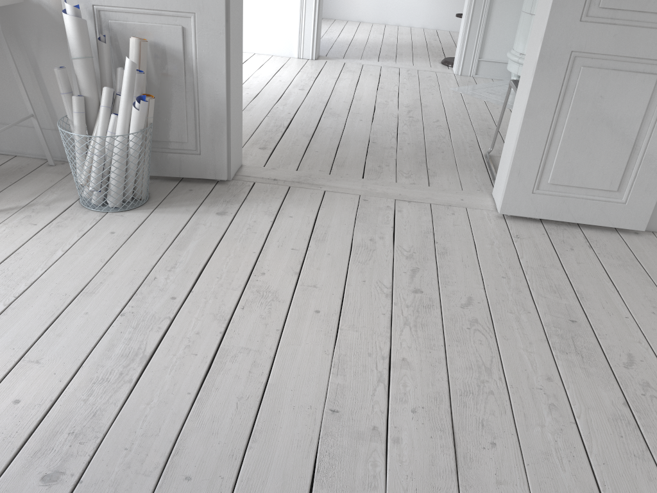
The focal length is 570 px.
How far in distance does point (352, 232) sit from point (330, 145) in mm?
1088

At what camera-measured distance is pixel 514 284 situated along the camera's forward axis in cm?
217

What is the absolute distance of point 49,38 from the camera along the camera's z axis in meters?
2.58

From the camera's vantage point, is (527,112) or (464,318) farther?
(527,112)

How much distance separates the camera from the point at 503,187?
2.69m

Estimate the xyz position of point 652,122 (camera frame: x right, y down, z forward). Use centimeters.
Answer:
(136, -51, 239)

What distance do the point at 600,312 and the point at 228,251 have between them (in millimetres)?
1399

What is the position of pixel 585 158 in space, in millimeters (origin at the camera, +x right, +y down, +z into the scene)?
(1125, -375, 2490)

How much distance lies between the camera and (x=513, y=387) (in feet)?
5.48

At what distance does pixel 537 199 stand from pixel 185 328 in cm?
170

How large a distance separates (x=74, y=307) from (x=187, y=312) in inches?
14.2

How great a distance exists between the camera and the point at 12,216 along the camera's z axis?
2.32 m

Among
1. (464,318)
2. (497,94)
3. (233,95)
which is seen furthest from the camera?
(497,94)

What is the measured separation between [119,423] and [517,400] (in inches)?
42.6

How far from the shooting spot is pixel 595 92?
92.6 inches

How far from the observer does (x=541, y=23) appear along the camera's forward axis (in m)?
2.37

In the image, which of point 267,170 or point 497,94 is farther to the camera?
point 497,94

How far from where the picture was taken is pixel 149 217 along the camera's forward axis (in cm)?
241

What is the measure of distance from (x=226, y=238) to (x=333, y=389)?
36.7 inches

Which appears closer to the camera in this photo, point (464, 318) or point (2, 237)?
point (464, 318)

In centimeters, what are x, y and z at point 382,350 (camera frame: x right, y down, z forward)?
(17, 33, 177)

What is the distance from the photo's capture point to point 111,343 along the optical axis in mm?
1699

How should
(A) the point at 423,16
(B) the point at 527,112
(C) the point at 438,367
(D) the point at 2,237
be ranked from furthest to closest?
(A) the point at 423,16 → (B) the point at 527,112 → (D) the point at 2,237 → (C) the point at 438,367
